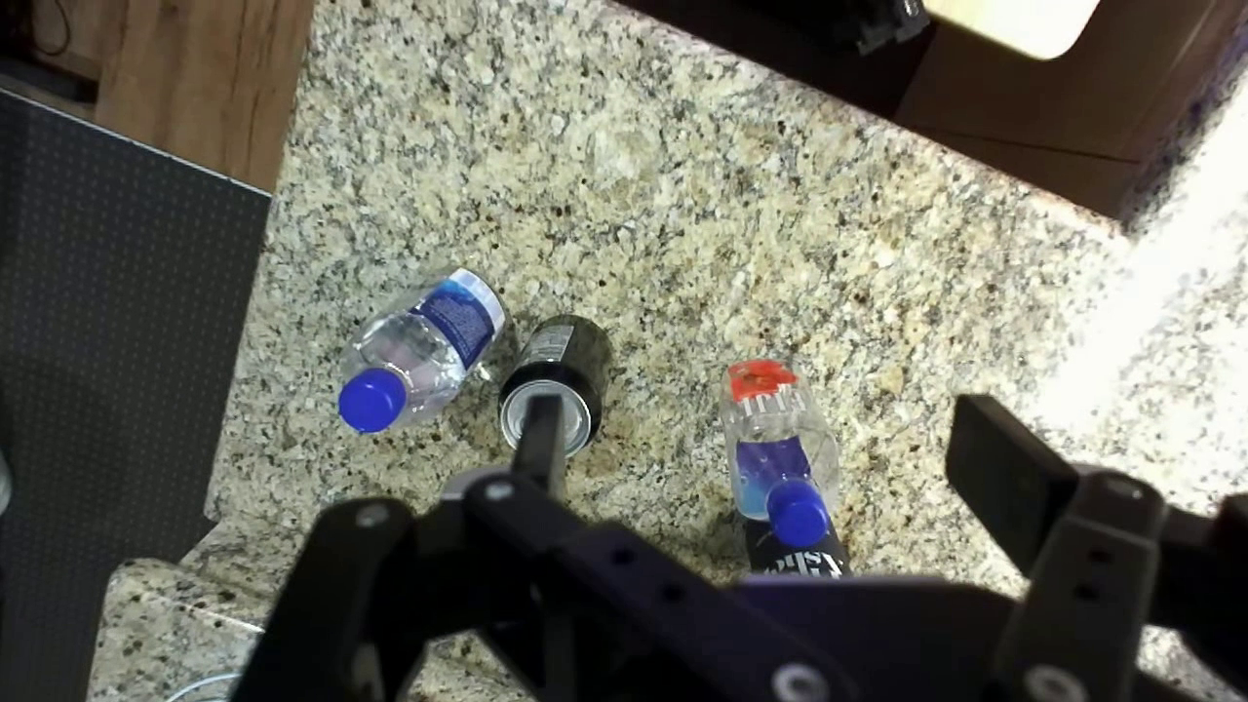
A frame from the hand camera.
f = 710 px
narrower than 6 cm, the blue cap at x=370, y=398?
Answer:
yep
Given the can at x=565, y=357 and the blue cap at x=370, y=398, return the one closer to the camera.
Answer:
the blue cap
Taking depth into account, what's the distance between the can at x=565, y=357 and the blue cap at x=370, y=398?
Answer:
about 12.5 cm
